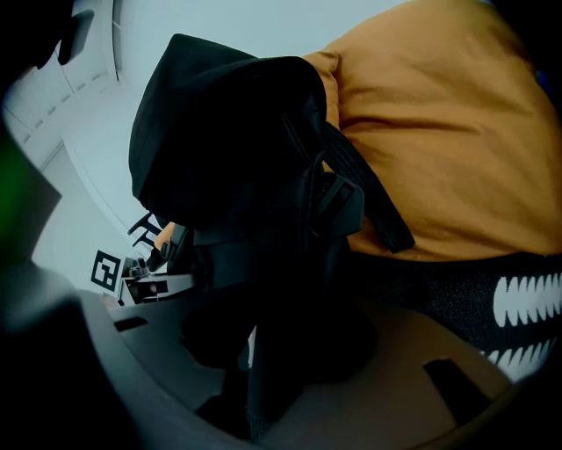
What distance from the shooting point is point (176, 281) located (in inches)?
6.44

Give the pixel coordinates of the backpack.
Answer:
(229, 132)
